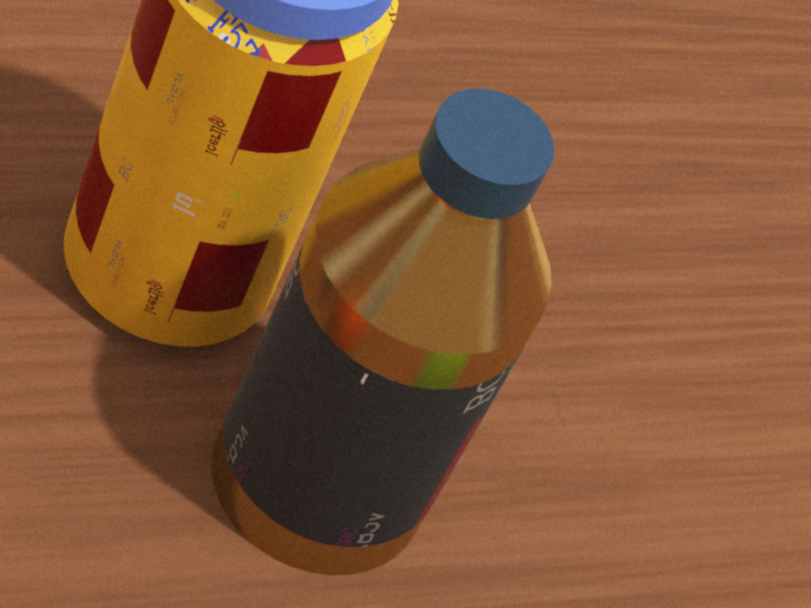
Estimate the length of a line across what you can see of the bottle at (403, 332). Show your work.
True size: about 6.1 cm
Opposite edges: (287, 279), (504, 379)
Apparent size = sqrt((504 - 287)^2 + (379 - 279)^2) = 239 px
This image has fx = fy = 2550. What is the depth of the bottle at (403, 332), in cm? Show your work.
Distance = focal length * true size / apparent size = 2550 * 6.1 / 239 = 65.1 cm
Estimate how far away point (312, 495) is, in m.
0.68
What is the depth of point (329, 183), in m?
0.79
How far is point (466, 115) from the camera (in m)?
0.61
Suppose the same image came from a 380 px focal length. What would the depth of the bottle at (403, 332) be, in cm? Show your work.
Distance = focal length * true size / apparent size = 380 * 6.1 / 239 = 9.7 cm
